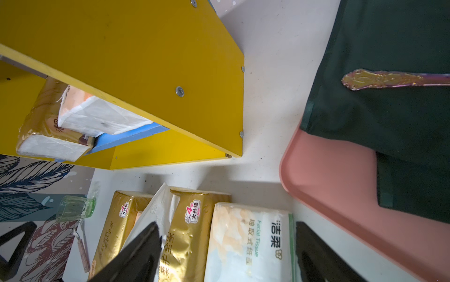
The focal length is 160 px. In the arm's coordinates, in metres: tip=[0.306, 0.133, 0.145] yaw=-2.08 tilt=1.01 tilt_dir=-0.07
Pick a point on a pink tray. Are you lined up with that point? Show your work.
Pink tray: at (327, 169)
Where the gripper would land if lowered straight down: (271, 223)
Offset right in the picture ~ 0.056 m
Offset up in the picture ~ 0.053 m
Picture right, in the arm's axes = (cos(yaw), sin(yaw)) = (cos(-2.08), sin(-2.08)) = (-0.487, -0.873)
Picture up, in the arm's axes = (-sin(yaw), cos(yaw)) = (0.873, -0.487)
Move = offset right * picture right + offset up * picture up = 0.056 * (-0.487, -0.873) + 0.053 * (0.873, -0.487) = (0.019, -0.075) m
New position = tip + move = (0.306, 0.133) + (0.019, -0.075) = (0.325, 0.058) m
Length of the move = sqrt(0.019**2 + (-0.075)**2) = 0.077 m
Lined up (within 0.02 m)? 0.077 >= 0.02, so no
